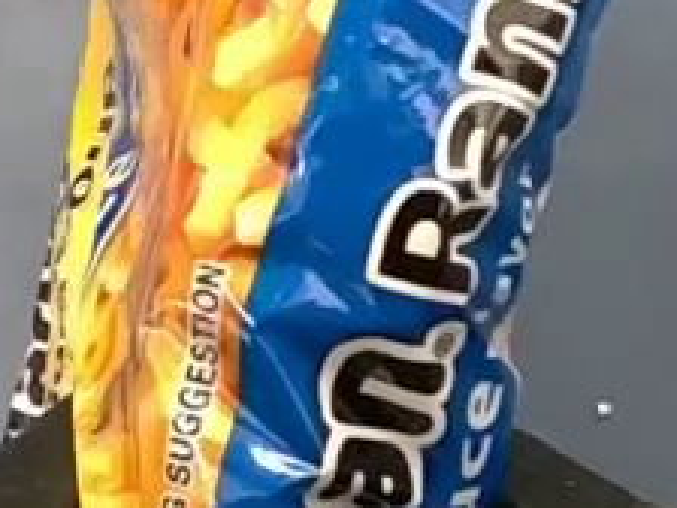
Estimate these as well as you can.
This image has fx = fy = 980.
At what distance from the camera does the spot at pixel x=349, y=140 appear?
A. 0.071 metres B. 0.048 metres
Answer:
A. 0.071 metres
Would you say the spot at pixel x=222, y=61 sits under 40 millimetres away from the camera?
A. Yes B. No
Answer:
B. No
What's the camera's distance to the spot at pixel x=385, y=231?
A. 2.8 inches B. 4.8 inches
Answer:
A. 2.8 inches
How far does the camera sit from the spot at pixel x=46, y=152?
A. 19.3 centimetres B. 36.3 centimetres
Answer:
A. 19.3 centimetres
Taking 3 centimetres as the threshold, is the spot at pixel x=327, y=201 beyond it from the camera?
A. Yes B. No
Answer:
A. Yes
